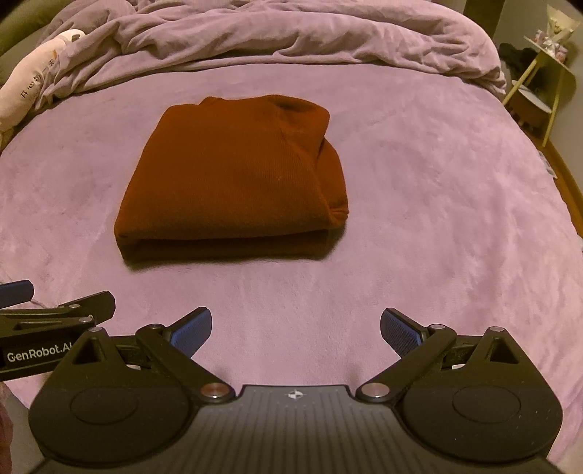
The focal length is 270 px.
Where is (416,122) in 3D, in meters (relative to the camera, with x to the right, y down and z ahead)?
(0.203, -0.207, 0.390)

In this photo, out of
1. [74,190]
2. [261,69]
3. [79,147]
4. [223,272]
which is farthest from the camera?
[261,69]

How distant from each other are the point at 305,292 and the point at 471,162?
1.088 feet

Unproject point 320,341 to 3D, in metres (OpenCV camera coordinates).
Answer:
(0.022, 0.080, 0.218)

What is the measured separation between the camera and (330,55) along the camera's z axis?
511 millimetres

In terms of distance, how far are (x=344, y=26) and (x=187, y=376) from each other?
693 millimetres

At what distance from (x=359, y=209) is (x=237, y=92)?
1.083 feet

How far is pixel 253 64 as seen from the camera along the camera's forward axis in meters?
0.502

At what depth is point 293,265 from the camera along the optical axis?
255 millimetres

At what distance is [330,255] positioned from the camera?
0.858 ft

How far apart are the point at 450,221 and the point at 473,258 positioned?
2.06 inches

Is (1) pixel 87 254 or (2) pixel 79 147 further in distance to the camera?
(2) pixel 79 147

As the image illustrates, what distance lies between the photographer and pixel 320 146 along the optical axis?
295mm

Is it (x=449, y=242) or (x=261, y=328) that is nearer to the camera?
(x=261, y=328)

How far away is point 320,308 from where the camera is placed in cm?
23.5

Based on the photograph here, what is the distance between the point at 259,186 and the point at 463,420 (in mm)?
230

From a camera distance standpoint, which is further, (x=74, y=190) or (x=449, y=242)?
(x=74, y=190)

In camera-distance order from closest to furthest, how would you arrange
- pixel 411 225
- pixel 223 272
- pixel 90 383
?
pixel 90 383
pixel 223 272
pixel 411 225

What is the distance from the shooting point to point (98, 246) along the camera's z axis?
0.870 feet

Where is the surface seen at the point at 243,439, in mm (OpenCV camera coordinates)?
(-10, 37, 42)

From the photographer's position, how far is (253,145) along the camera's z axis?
0.921 feet

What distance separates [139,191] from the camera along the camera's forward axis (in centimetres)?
24.6

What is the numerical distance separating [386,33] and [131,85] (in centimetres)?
63.1
